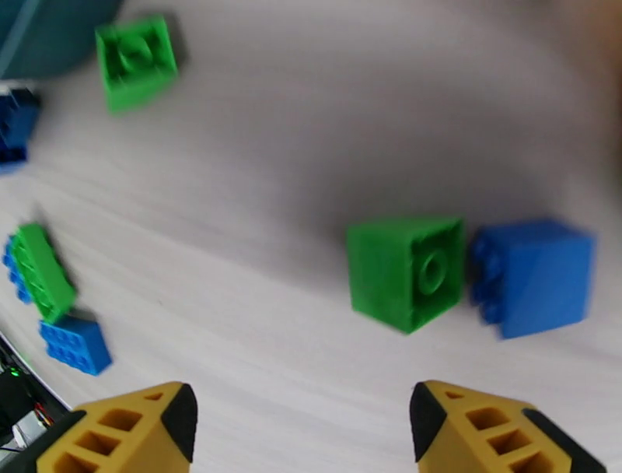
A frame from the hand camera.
Q1. Suppose the blue brick at pixel (76, 344) and the small green brick at pixel (134, 51) were aligned directly in front of the lens, one behind the other. Which would be hidden, the small green brick at pixel (134, 51) or the blue brick at pixel (76, 344)?
A1. the blue brick

Q2. To stretch a string straight from the camera to one object, which needs the longer string, the small green brick at pixel (134, 51) or the blue brick at pixel (76, 344)?
A2. the blue brick

Q3. Suppose you tipped the photo onto its side so its top edge faced right. Which of the small green brick at pixel (134, 51) or the blue brick at pixel (76, 344) would sit nearer the right edge?
A3. the small green brick

